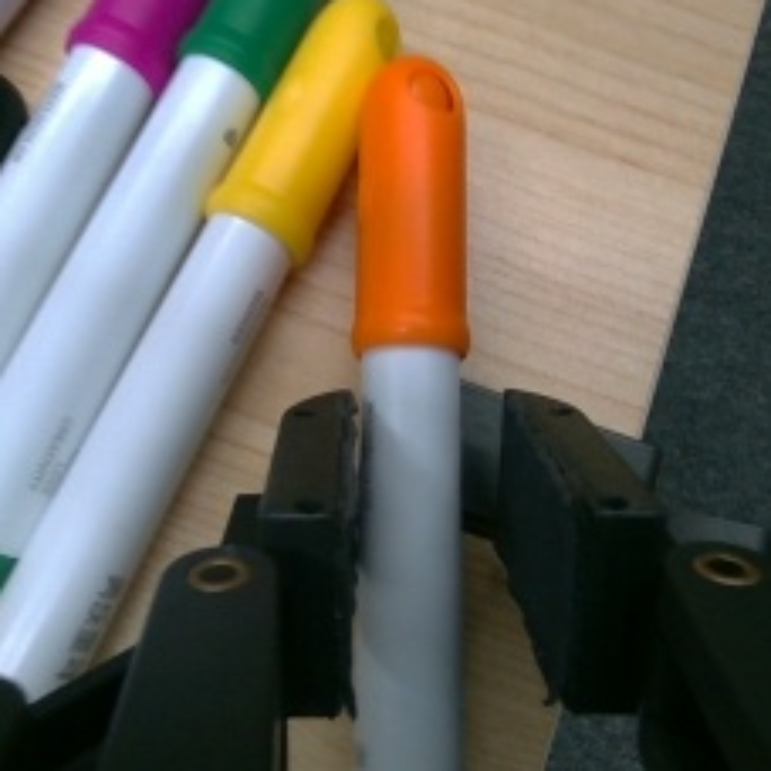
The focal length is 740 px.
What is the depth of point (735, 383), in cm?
81.0
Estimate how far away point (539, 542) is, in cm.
7.8
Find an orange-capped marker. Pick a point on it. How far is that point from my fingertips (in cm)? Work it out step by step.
Where the fingertips would meet: pixel (421, 441), depth ~ 11.2 cm
Orange-capped marker: pixel (410, 329), depth ~ 8.7 cm
Forward = object depth - fingertip depth = 8.7 - 11.2 = -2.5 cm
Right of the fingertips ~ -0.3 cm
Down from the fingertips ~ -1.5 cm
Straight-line distance = sqrt(forward**2 + right**2 + down**2) = sqrt((-2.5)**2 + (-0.3)**2 + (-1.5)**2) = 2.9 cm
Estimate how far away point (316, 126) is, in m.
0.114
